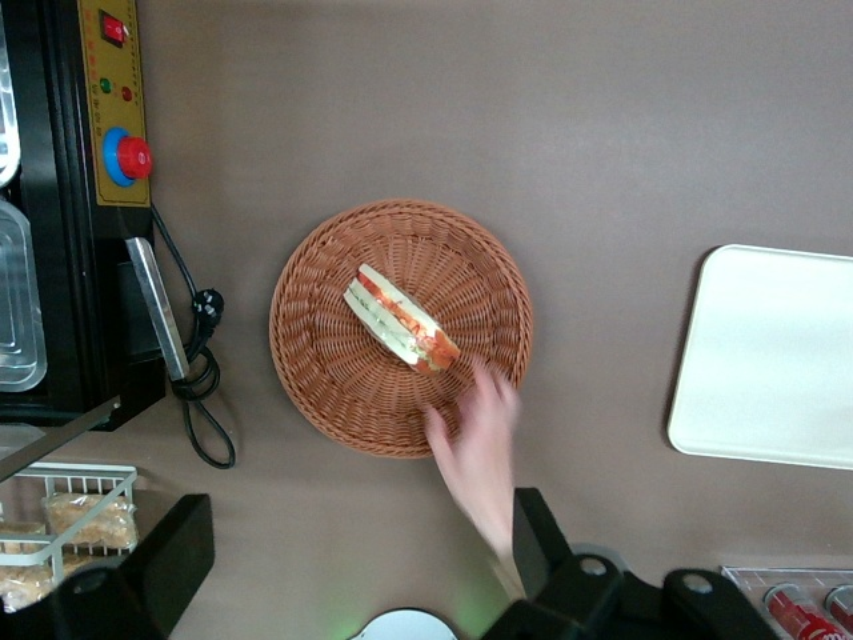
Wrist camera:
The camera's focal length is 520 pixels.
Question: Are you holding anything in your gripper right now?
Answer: No, my gripper is open and empty.

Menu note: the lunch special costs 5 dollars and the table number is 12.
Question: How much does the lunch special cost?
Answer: The lunch special costs 5 dollars.

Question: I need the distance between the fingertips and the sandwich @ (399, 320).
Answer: 36.4 cm from the fingertips.

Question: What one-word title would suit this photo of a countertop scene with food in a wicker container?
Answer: Lunch

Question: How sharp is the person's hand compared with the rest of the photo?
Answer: Blurred by motion, the rest fairly sharp

